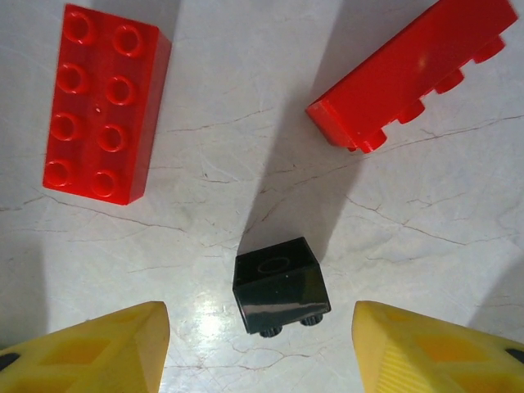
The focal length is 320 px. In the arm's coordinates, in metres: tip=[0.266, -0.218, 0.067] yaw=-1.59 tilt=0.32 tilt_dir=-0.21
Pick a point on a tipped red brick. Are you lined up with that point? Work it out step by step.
Tipped red brick: at (417, 74)
Where the gripper would land: (256, 293)
Error right in the picture ≈ 0.051 m
Error up in the picture ≈ 0.071 m
Picture right, in the arm's axes = (cos(yaw), sin(yaw)) = (cos(-1.59), sin(-1.59)) = (-0.019, -1.000)
Picture up, in the arm's axes = (-sin(yaw), cos(yaw)) = (1.000, -0.019)
Move = error right × picture right + error up × picture up = 0.051 × (-0.019, -1.000) + 0.071 × (1.000, -0.019) = (0.070, -0.052) m
Goal = tip + move = (0.266, -0.218) + (0.070, -0.052) = (0.336, -0.270) m
Length of the move = √(0.070² + (-0.052)²) = 0.087 m
Lined up (within 0.02 m)? 0.087 ≥ 0.02, so no
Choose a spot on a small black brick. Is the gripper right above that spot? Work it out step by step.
Small black brick: at (280, 283)
Where the gripper would land: (256, 293)
Error right in the picture ≈ 0.008 m
Error up in the picture ≈ 0.003 m
Picture right, in the arm's axes = (cos(yaw), sin(yaw)) = (cos(-1.59), sin(-1.59)) = (-0.019, -1.000)
Picture up, in the arm's axes = (-sin(yaw), cos(yaw)) = (1.000, -0.019)
Move = error right × picture right + error up × picture up = 0.008 × (-0.019, -1.000) + 0.003 × (1.000, -0.019) = (0.003, -0.008) m
Goal = tip + move = (0.266, -0.218) + (0.003, -0.008) = (0.269, -0.226) m
Length of the move = √(0.003² + (-0.008)²) = 0.009 m
Lined up (within 0.02 m)? 0.009 < 0.02, so yes
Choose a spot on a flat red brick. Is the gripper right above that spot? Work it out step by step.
Flat red brick: at (102, 101)
Where the gripper would land: (256, 293)
Error right in the picture ≈ -0.051 m
Error up in the picture ≈ 0.065 m
Picture right, in the arm's axes = (cos(yaw), sin(yaw)) = (cos(-1.59), sin(-1.59)) = (-0.019, -1.000)
Picture up, in the arm's axes = (-sin(yaw), cos(yaw)) = (1.000, -0.019)
Move = error right × picture right + error up × picture up = -0.051 × (-0.019, -1.000) + 0.065 × (1.000, -0.019) = (0.066, 0.050) m
Goal = tip + move = (0.266, -0.218) + (0.066, 0.050) = (0.332, -0.168) m
Length of the move = √(0.066² + 0.050²) = 0.083 m
Lined up (within 0.02 m)? 0.083 ≥ 0.02, so no
